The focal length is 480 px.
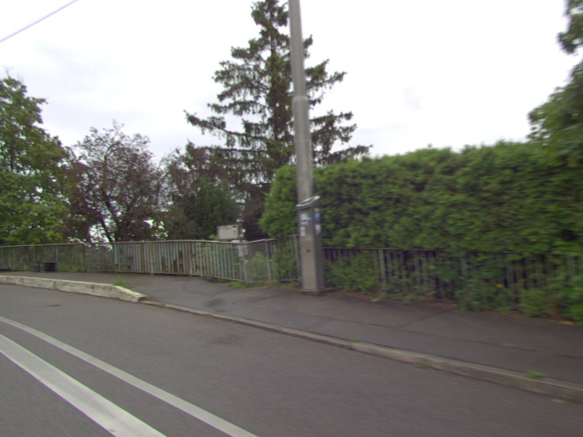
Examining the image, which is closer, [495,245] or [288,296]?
[495,245]

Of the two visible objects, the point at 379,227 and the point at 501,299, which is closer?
the point at 501,299

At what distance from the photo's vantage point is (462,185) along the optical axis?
24.6 ft

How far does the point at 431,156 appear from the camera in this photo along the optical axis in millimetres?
8323

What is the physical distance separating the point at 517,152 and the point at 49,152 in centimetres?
2484

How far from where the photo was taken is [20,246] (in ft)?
74.2

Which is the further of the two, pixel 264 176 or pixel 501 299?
pixel 264 176

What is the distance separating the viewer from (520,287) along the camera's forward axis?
718 centimetres

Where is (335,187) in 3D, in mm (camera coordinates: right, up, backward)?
(872, 591, -9428)

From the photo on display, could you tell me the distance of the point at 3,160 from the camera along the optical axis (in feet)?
90.1

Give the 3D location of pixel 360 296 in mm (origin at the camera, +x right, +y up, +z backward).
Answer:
(1239, -1342, -8437)

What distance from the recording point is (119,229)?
16.9 m

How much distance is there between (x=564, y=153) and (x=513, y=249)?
5.01 feet

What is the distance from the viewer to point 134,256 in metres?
15.4

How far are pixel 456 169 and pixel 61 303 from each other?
27.7ft

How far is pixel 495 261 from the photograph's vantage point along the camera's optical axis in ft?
22.5

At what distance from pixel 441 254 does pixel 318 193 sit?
307cm

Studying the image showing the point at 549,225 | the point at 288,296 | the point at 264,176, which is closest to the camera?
the point at 549,225

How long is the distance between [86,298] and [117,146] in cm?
703

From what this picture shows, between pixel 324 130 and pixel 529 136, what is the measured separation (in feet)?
40.8

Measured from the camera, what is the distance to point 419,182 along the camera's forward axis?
25.8ft

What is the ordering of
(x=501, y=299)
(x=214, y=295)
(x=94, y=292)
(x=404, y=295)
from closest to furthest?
(x=501, y=299) → (x=404, y=295) → (x=214, y=295) → (x=94, y=292)

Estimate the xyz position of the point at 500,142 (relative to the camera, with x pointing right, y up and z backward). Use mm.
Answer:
(3538, 1264, -7892)
